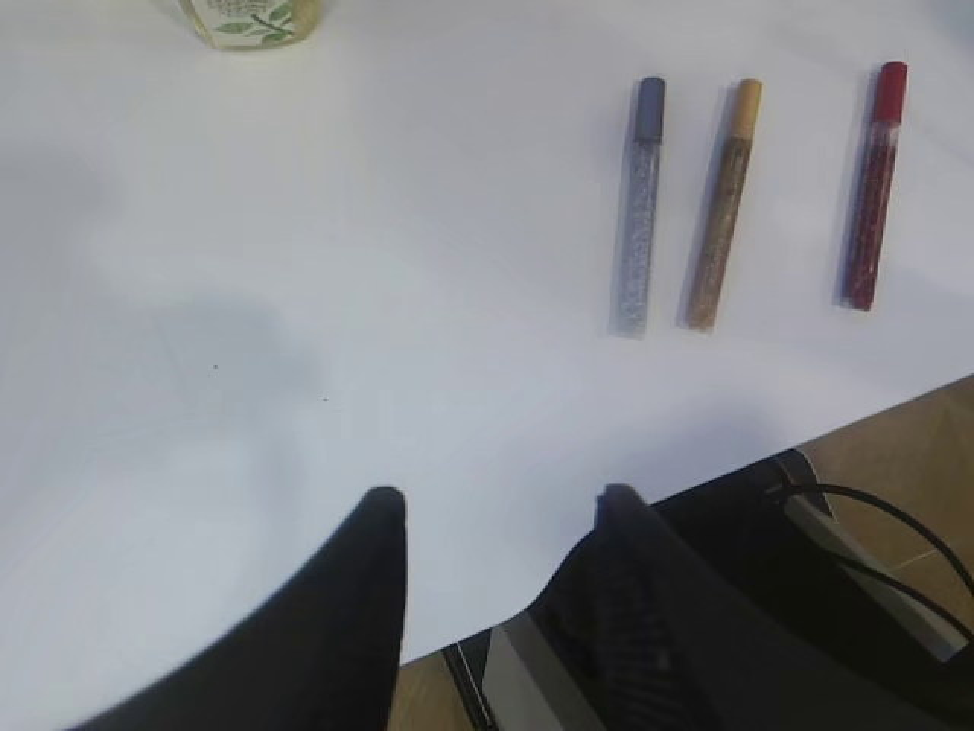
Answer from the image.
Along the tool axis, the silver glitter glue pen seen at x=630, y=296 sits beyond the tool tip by 25.0 cm.
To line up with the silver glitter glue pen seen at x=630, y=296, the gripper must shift right.
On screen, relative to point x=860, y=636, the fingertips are higher.
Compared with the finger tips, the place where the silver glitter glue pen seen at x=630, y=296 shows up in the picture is higher.
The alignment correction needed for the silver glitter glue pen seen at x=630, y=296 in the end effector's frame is 6.6 cm right and 3.8 cm down.
